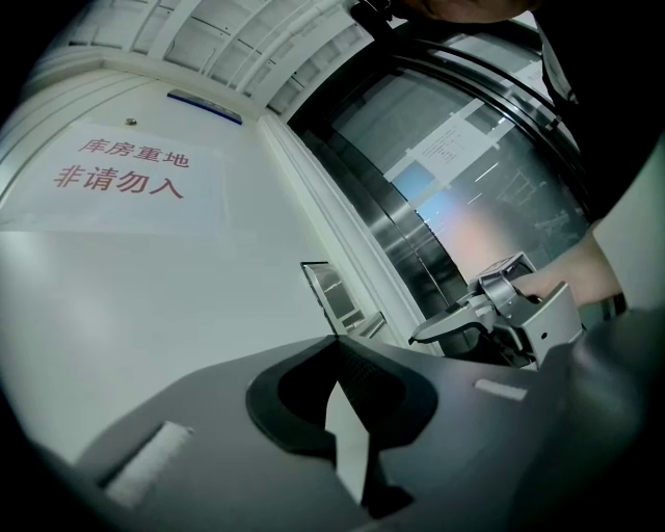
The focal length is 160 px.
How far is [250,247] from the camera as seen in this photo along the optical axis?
191 millimetres

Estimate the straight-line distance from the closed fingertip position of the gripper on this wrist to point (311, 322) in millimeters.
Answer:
93

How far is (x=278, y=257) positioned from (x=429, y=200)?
2.149ft

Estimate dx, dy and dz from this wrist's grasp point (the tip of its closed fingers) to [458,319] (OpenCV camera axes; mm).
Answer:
(145, 16, 47)

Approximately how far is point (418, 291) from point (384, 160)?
64.3 cm

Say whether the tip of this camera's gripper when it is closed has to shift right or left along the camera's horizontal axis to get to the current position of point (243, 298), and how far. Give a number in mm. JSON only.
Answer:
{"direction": "left", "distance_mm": 103}

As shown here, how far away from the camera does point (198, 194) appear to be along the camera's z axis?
16.6cm

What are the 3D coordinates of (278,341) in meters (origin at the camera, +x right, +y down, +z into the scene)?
(-0.058, 0.081, 0.147)

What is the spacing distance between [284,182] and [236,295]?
33.6cm

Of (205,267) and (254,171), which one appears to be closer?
(205,267)

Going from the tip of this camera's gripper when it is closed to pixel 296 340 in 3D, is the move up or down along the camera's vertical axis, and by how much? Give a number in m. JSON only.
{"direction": "down", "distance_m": 0.033}

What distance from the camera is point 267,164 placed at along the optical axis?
0.37m

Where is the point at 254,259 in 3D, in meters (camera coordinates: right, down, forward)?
(-0.102, -0.005, 0.185)

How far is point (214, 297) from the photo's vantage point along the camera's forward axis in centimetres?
12.5

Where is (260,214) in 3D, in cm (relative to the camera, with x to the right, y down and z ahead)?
(-12.3, -8.1, 23.9)

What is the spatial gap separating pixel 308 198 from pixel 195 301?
32.0cm

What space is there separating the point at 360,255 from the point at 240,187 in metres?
0.27

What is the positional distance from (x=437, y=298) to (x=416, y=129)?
0.80m

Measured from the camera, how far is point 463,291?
19.42 inches

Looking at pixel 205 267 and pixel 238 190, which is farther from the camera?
pixel 238 190

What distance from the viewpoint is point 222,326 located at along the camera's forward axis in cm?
11.7

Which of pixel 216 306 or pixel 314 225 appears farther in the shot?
pixel 314 225

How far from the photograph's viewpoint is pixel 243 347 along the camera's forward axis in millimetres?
120

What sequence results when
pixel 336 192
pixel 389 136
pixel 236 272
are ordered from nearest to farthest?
pixel 236 272 → pixel 336 192 → pixel 389 136

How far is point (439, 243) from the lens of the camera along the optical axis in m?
0.55

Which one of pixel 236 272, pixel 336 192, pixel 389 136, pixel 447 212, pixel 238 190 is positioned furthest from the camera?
pixel 389 136

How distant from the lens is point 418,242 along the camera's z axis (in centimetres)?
59.9
